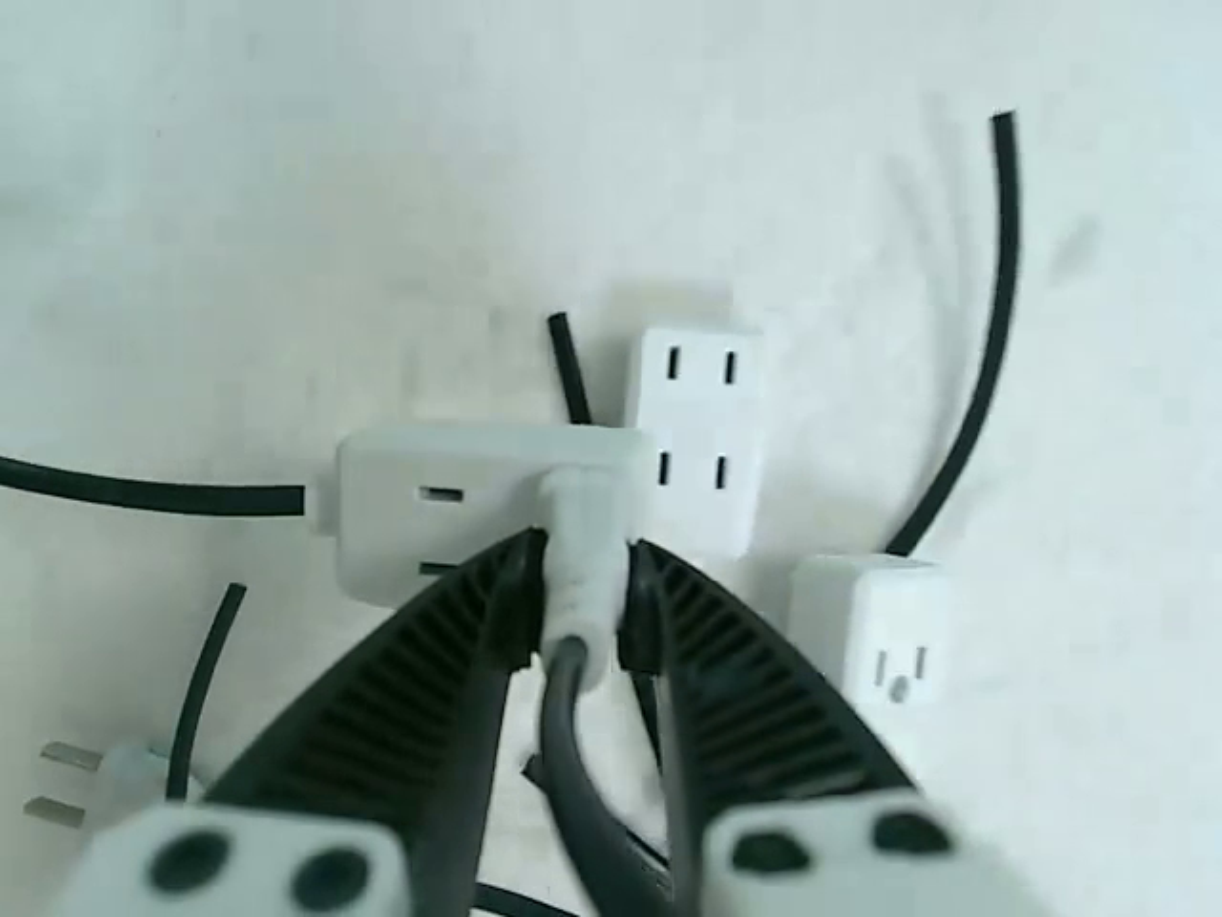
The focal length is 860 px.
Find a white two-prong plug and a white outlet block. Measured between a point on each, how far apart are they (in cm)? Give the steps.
White two-prong plug: pixel (583, 545), depth ≈ 12.6 cm
White outlet block: pixel (442, 509), depth ≈ 14.6 cm
Offset in the image plane ≈ 2.5 cm
Depth offset = 14.6 - 12.6 = 2.0 cm
Distance = √(offset in the image plane² + depth offset²) = √(2.5² + 2.0²) = 3.2 cm
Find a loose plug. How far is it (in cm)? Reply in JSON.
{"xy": [126, 780], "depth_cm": 19.8}
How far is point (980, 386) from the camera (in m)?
0.20
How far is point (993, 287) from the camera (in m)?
0.20
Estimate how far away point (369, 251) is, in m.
0.21
